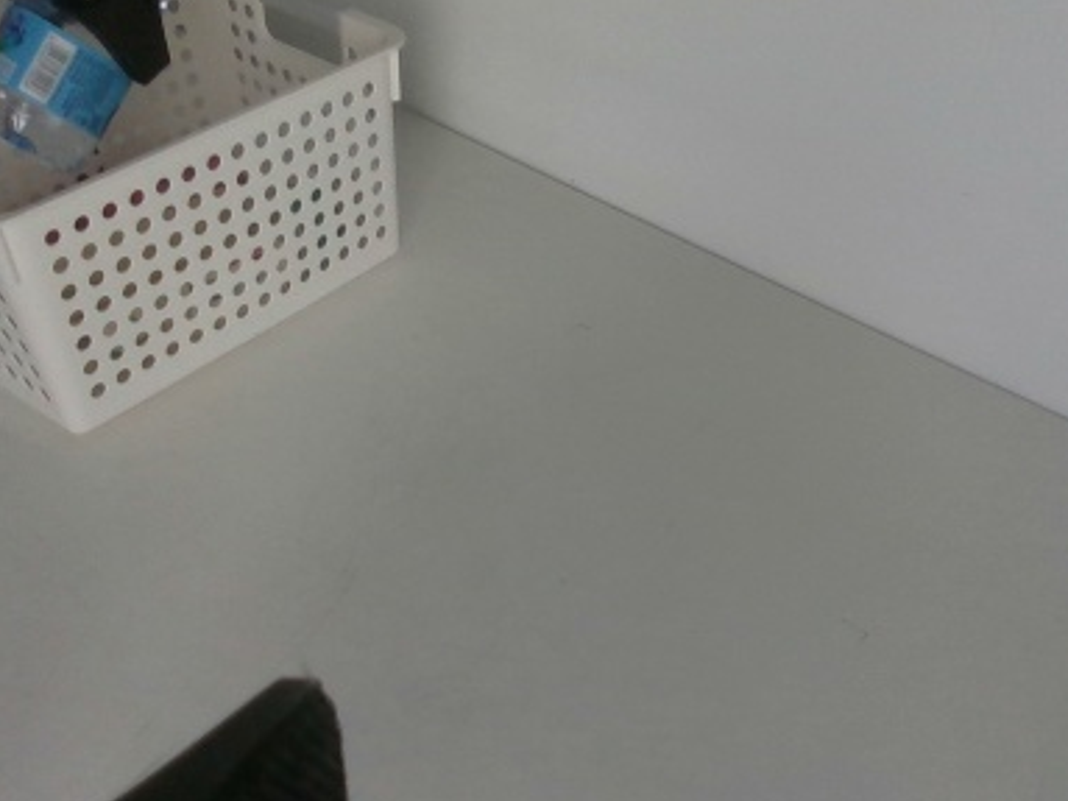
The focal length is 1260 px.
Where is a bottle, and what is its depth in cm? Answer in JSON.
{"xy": [46, 87], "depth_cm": 62.6}
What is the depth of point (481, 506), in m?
0.65
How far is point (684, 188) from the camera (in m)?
0.82
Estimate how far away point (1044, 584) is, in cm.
61.6
